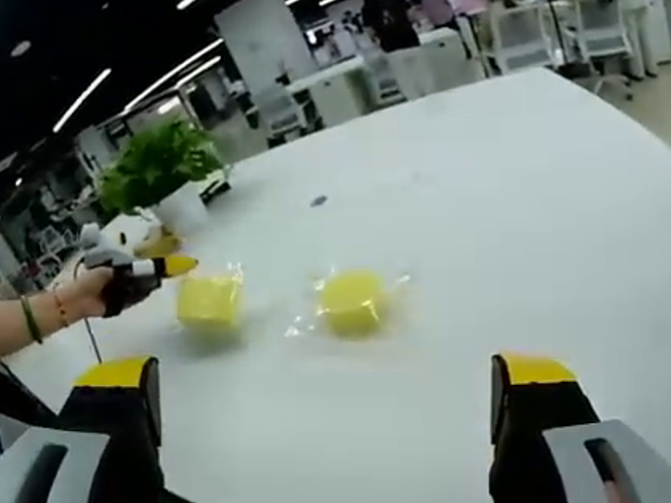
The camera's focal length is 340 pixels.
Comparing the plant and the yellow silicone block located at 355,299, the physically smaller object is the yellow silicone block.
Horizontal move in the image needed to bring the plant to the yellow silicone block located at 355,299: right.
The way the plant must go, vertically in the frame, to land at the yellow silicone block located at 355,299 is down.
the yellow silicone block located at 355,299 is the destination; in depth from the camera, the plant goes closer
